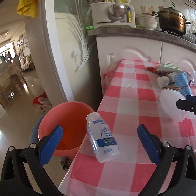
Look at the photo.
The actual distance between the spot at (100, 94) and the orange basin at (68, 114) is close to 67 centimetres.
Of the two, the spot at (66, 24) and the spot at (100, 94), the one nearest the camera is the spot at (66, 24).
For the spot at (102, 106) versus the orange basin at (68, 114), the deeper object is the orange basin at (68, 114).
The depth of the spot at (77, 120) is 42 centimetres.
